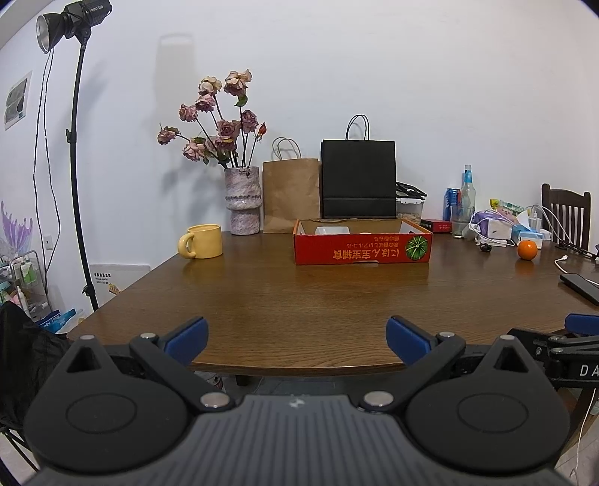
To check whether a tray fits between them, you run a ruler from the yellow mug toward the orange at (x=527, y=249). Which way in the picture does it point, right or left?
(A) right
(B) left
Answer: A
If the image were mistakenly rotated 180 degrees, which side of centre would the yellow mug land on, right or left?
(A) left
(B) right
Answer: B
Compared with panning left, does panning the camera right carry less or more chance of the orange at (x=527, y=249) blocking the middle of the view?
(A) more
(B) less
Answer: A
